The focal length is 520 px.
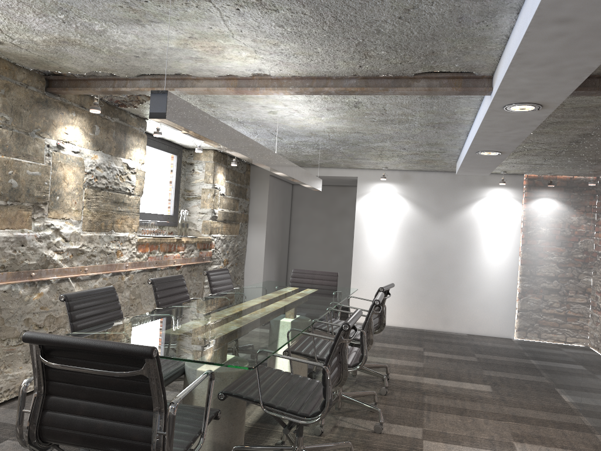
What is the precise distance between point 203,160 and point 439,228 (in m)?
3.25

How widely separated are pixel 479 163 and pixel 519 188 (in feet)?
6.39

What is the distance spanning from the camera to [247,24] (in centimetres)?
237

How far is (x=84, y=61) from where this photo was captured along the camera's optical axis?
3111mm

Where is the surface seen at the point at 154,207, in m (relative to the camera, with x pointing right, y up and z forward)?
(-1.62, 0.20, 5.76)

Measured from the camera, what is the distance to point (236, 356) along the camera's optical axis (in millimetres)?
2084

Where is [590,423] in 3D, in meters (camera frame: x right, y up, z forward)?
(2.04, -1.39, 3.67)

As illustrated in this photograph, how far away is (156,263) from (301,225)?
411 cm

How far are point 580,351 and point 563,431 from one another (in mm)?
763

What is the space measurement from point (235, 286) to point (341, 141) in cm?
296

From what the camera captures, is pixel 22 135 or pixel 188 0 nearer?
pixel 188 0

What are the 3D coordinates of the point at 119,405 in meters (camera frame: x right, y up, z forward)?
(-0.61, -0.60, 1.74)

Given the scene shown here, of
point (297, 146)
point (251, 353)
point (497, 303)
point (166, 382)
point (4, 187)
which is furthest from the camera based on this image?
point (497, 303)

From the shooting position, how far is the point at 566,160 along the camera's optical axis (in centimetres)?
474

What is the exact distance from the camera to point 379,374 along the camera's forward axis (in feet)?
13.4

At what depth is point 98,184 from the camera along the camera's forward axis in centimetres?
412

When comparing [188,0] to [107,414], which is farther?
[188,0]

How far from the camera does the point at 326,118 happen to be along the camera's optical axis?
4.24m

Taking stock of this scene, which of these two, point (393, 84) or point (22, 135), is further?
point (22, 135)

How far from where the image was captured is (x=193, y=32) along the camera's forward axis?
99.0 inches

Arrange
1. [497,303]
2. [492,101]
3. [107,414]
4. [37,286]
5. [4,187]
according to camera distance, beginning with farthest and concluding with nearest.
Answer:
[497,303]
[37,286]
[4,187]
[492,101]
[107,414]

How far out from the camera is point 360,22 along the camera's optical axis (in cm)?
227

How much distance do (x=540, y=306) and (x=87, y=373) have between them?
16.1 ft
